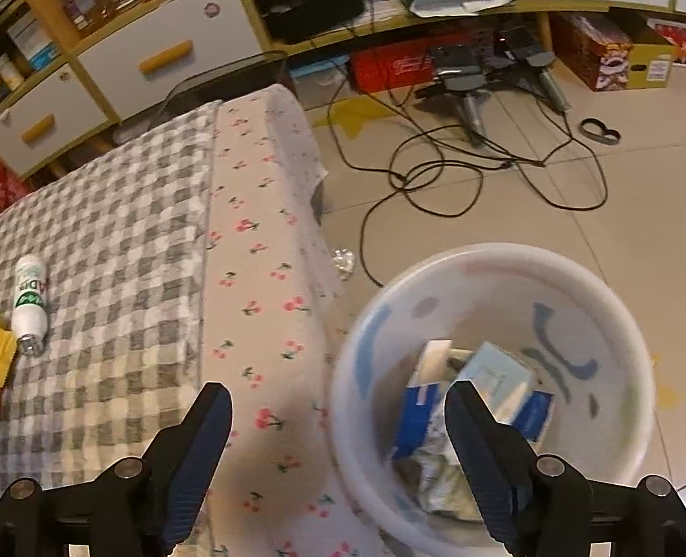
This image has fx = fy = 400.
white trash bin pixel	(x=492, y=279)
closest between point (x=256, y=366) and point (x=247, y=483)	Point (x=247, y=483).
